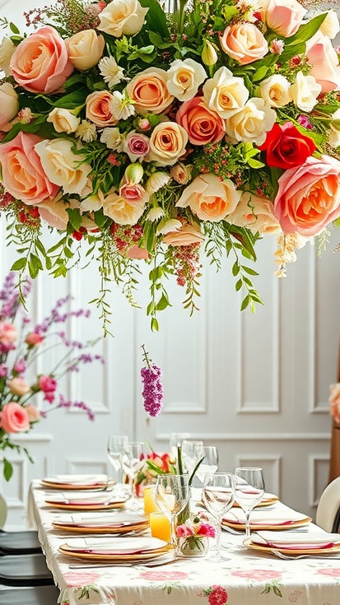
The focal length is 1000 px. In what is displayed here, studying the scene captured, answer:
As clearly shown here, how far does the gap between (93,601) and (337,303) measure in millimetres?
4265

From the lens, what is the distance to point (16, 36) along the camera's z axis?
2.04 metres

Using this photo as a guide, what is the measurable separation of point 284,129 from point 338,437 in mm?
4213

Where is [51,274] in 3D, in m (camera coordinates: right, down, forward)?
(-0.25, -0.06, 2.13)

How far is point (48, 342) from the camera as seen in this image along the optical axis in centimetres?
602

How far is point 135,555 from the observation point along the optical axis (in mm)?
2536

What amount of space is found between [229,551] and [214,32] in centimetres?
142

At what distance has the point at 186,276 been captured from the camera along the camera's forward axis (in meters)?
2.19

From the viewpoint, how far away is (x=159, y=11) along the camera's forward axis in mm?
1929

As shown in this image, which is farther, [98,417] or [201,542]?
[98,417]

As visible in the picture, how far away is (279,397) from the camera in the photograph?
622 centimetres

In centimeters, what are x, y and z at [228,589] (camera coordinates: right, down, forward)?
(13, 66, 229)

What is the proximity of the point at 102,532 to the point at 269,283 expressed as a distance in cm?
347

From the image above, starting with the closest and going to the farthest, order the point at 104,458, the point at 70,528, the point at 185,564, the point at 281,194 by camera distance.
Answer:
the point at 281,194 → the point at 185,564 → the point at 70,528 → the point at 104,458

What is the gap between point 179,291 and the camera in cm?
621

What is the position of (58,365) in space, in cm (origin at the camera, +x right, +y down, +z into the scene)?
(-67, 38, 601)

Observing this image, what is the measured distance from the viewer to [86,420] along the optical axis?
6018 mm

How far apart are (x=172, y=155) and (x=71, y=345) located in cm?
418

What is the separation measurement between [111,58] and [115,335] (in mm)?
4127

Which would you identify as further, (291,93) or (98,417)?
(98,417)

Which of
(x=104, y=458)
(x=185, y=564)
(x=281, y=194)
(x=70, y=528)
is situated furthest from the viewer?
(x=104, y=458)

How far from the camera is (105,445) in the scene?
235 inches
